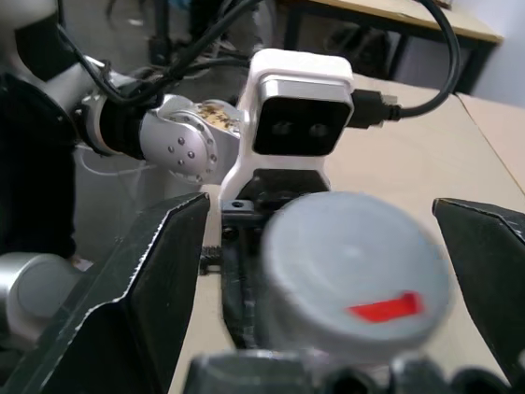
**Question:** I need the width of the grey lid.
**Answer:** Something like 4.7 centimeters.

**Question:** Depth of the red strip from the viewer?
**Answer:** 8.4 centimeters.

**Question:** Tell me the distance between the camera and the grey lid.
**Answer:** Around 9.0 centimeters.

